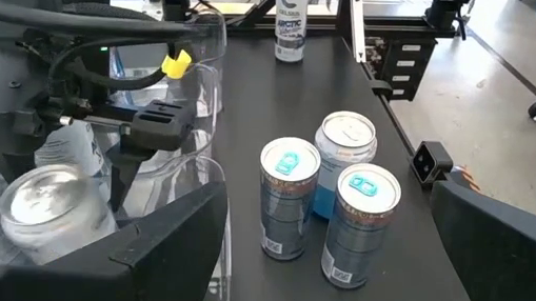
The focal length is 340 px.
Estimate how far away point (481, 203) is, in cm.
8.6
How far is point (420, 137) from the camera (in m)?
1.848
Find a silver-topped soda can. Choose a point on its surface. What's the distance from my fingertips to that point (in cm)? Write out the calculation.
Where the fingertips would meet: at (335, 197), depth ≈ 11.0 cm
Silver-topped soda can: at (368, 191), depth ≈ 27.2 cm
Ahead = object depth - fingertip depth = 27.2 - 11.0 = 16.2 cm
Right of the fingertips ≈ 4.1 cm
Down from the fingertips ≈ 2.3 cm
Straight-line distance = √(ahead² + right² + down²) = √(16.2² + 4.1² + 2.3²) = 16.9 cm
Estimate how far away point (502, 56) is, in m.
2.699
